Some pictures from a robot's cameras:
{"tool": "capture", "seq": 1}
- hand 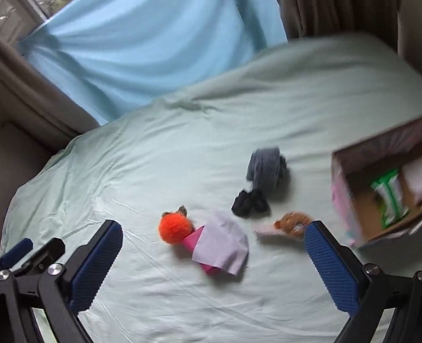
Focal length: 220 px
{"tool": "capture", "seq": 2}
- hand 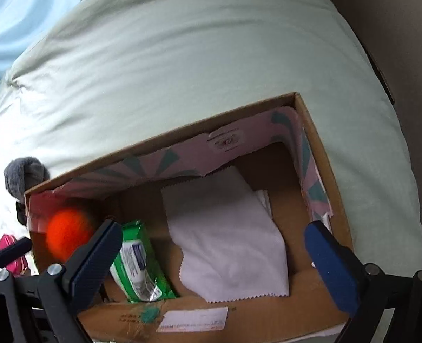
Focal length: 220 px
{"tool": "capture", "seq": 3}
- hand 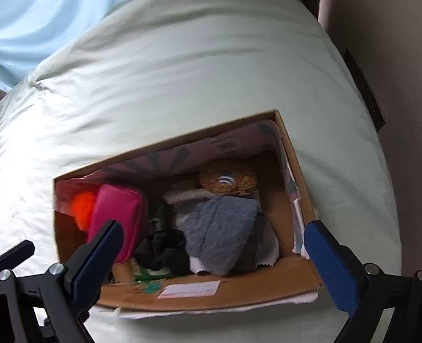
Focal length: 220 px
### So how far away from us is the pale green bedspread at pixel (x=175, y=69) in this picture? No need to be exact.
About 357mm.

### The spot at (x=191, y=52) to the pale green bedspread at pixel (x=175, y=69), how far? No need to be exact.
About 46mm.

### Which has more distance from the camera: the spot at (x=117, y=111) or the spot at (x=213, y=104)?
The spot at (x=117, y=111).

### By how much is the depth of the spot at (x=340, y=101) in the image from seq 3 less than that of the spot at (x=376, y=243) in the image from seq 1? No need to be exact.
41mm.

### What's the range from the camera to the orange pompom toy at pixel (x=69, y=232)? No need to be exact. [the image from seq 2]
About 201mm.

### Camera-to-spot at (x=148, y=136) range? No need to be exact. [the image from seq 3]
About 341mm.

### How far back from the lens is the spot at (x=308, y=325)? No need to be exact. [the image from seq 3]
About 212mm.

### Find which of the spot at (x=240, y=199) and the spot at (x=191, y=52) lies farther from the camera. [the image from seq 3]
The spot at (x=191, y=52).

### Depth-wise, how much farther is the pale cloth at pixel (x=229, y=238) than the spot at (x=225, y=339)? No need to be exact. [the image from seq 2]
About 81mm.

